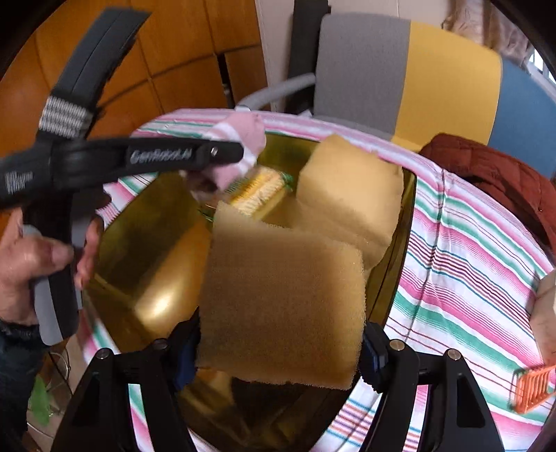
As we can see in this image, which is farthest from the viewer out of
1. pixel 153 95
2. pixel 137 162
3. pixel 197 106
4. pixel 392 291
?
pixel 197 106

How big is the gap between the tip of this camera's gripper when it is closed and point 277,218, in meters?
0.119

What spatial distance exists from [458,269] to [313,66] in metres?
1.004

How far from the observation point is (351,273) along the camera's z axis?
0.295ft

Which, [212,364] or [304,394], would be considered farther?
[304,394]

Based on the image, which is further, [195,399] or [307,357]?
[195,399]

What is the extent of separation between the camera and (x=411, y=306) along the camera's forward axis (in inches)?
6.18

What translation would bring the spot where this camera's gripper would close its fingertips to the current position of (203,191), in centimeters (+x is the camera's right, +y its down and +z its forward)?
(-5.9, -7.8, 3.1)

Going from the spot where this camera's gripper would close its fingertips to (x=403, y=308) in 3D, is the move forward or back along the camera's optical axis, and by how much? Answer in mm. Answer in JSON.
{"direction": "forward", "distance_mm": 28}

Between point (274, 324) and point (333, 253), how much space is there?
0.040 meters

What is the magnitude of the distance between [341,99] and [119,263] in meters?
0.917

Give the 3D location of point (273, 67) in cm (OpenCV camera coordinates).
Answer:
(-2.1, -111.1, 100.9)

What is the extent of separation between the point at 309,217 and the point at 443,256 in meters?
0.161

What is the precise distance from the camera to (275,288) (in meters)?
0.087

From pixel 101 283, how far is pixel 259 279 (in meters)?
0.235

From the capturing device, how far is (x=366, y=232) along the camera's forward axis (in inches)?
5.00

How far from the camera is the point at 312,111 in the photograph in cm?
82.9

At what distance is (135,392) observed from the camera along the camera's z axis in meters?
0.126

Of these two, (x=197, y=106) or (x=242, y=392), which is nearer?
(x=242, y=392)

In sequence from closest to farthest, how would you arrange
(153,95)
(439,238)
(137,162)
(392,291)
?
(137,162)
(392,291)
(439,238)
(153,95)

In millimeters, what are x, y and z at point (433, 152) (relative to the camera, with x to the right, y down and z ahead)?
(399, -233, 399)

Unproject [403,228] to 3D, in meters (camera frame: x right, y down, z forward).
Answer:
(0.097, -0.011, 0.143)

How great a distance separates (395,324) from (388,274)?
0.053 m

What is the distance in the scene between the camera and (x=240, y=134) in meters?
0.159

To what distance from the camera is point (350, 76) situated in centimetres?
61.6

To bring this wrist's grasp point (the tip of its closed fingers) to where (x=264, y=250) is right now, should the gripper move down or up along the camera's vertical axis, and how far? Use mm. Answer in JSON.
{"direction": "up", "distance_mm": 34}

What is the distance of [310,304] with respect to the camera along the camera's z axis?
84 mm
